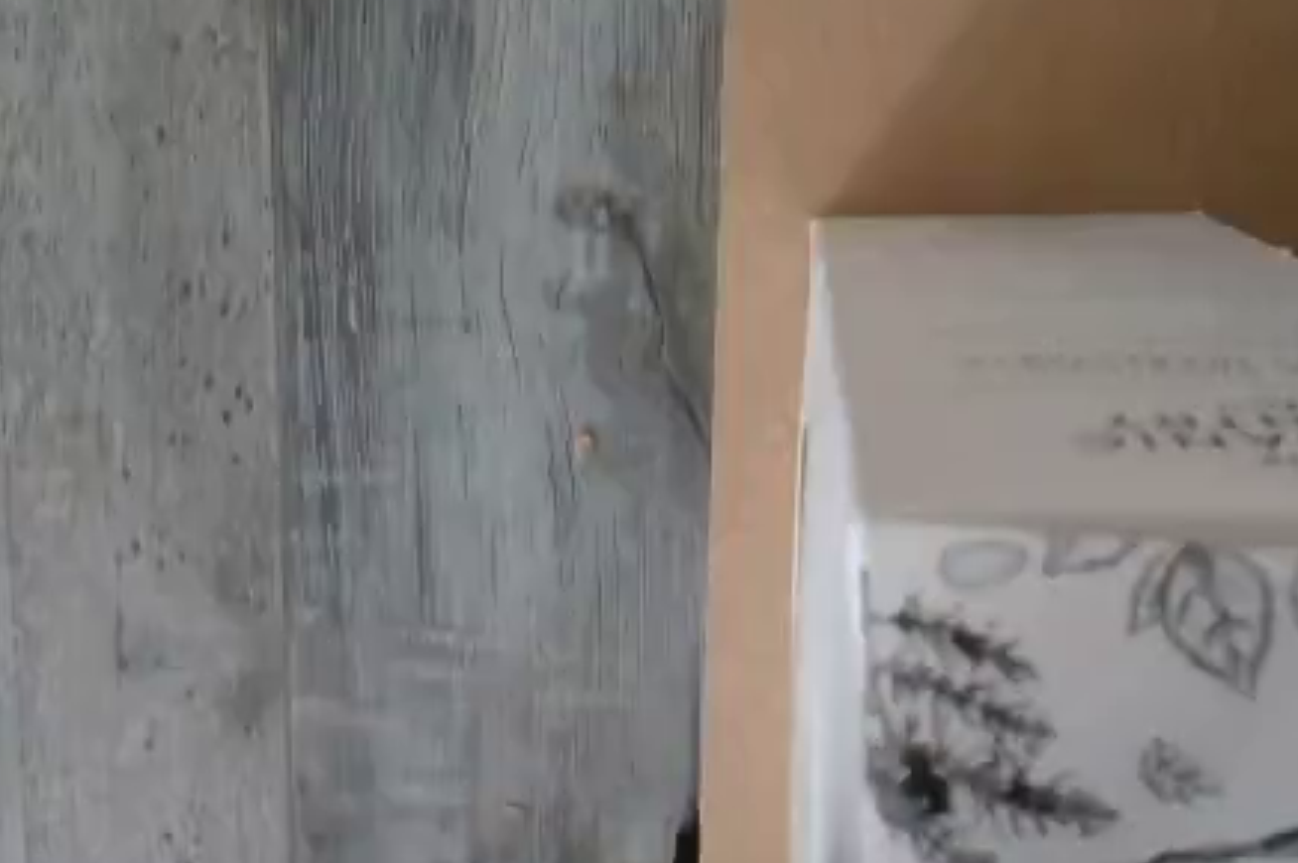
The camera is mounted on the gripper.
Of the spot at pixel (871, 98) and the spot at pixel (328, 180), the spot at pixel (871, 98) is higher.
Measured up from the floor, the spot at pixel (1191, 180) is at 2.9 in.
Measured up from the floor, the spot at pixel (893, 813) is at 10.1 in.
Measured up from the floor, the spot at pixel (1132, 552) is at 10.1 in.
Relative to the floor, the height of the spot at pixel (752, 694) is 2.9 in.
